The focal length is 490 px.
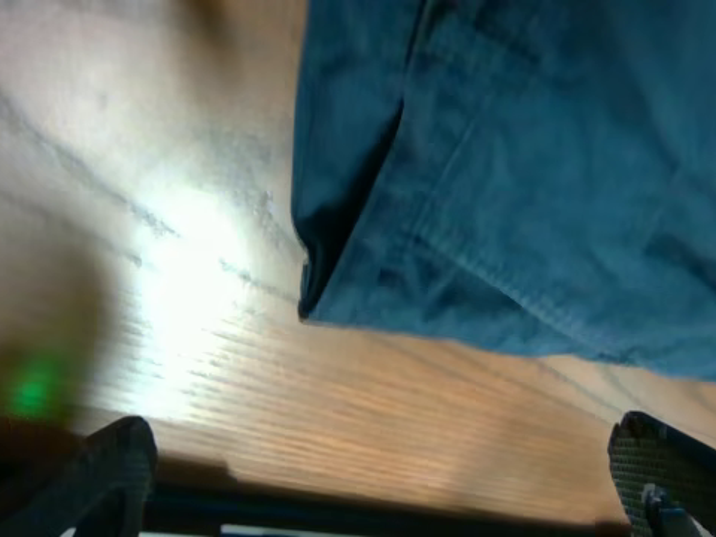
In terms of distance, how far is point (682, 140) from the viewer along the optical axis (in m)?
0.189

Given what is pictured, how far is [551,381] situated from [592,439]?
0.080 metres

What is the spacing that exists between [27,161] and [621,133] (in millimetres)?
204

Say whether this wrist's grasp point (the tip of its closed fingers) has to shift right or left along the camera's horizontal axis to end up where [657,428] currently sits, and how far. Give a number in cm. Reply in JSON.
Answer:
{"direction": "right", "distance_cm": 4.8}

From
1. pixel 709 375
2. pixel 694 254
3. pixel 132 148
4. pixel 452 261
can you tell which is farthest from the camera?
pixel 709 375

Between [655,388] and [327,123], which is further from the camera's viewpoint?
[655,388]

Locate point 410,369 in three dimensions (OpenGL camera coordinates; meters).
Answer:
(0.026, -0.048, -0.232)

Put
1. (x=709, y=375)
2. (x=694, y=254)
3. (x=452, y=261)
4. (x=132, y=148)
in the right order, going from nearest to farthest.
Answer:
(x=132, y=148), (x=452, y=261), (x=694, y=254), (x=709, y=375)

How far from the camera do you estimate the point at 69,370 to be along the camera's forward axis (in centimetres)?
19.3

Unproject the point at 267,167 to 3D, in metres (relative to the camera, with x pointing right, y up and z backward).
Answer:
(-0.030, 0.034, -0.164)

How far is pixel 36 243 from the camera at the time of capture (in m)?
0.163

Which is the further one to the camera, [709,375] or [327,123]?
[709,375]

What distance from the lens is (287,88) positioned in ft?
0.494

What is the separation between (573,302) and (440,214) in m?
0.086

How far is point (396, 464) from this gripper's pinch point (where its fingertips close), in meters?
0.196

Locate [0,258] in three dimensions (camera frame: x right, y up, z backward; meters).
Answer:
(-0.116, 0.003, -0.163)

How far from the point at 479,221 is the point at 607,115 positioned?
0.061 m

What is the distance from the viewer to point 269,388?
220mm

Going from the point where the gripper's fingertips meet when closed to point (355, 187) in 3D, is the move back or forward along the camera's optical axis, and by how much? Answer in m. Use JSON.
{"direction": "forward", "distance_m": 0.078}

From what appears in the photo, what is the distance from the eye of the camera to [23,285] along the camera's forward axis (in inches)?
6.69

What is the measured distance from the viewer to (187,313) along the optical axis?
0.189 meters

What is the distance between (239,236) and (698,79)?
182 mm

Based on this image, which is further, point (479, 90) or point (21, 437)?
point (21, 437)

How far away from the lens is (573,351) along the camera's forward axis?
0.805 feet

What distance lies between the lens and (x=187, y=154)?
0.512 ft

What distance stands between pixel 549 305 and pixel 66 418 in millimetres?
214

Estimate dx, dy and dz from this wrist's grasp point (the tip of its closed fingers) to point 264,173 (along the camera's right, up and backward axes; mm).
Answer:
(-35, 66, -69)
